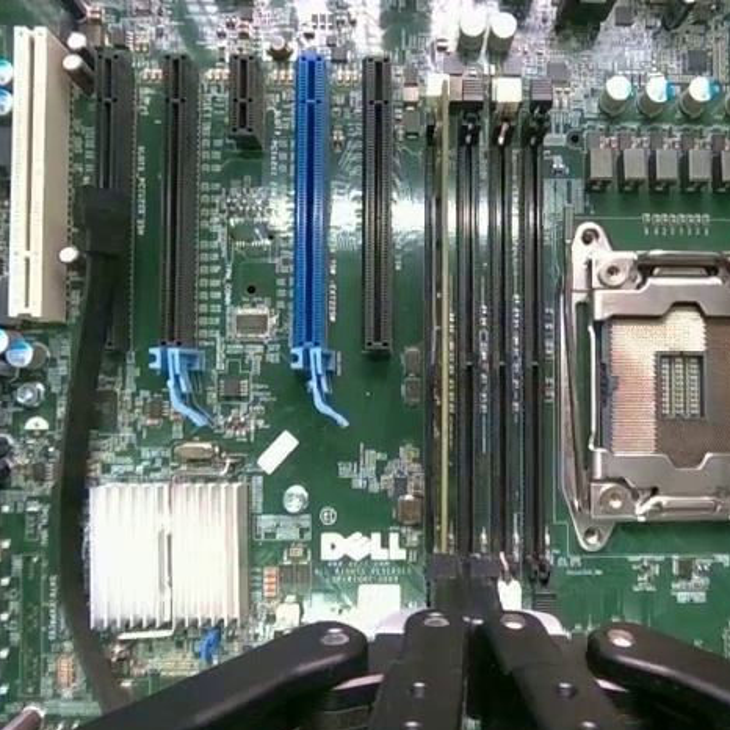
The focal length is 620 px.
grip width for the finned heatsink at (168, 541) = 4.5 centimetres
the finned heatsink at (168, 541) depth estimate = 18.3 centimetres
